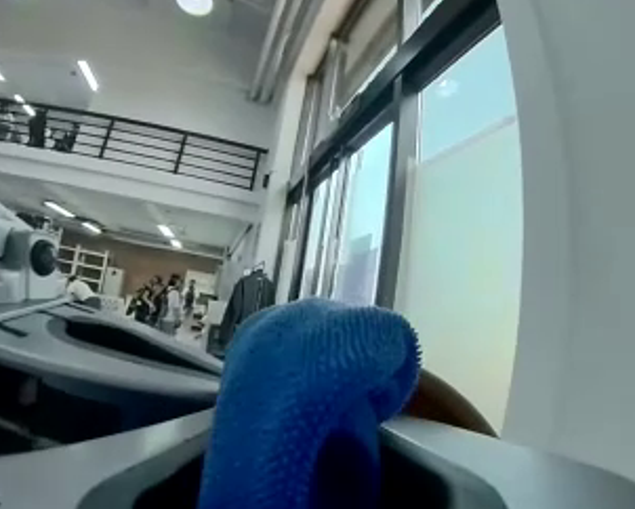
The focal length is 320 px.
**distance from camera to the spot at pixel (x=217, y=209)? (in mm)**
That's 4609 millimetres.

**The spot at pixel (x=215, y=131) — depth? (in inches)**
188.5 inches or so.

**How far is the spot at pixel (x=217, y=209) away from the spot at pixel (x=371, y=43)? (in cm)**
Just about 307.1 centimetres.

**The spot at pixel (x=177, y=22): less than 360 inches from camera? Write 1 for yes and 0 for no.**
1

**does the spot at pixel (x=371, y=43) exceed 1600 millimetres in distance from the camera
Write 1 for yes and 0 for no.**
1

